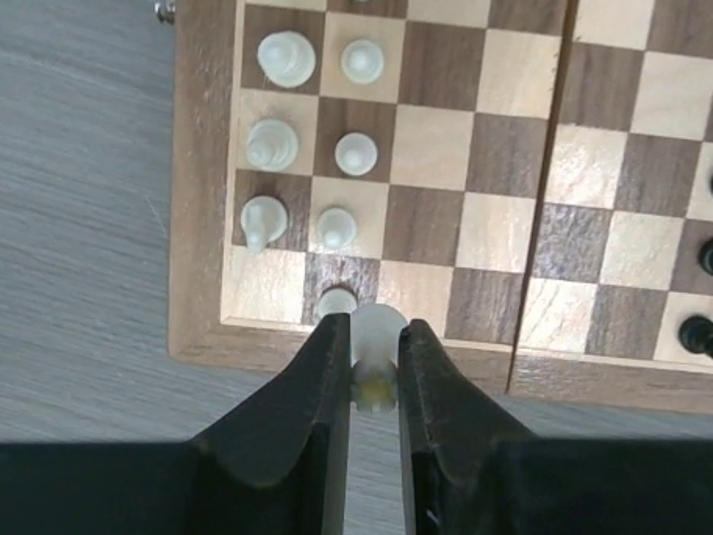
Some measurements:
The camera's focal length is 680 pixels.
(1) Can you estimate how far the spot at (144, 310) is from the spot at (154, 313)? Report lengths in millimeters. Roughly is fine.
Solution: 4 millimeters
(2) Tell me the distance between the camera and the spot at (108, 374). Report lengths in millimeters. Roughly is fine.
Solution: 316 millimeters
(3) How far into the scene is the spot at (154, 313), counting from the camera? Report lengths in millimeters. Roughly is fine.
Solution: 307 millimeters
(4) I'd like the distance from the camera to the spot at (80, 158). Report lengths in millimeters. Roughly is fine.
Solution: 289 millimeters
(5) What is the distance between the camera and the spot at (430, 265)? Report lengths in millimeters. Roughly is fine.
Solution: 271 millimeters
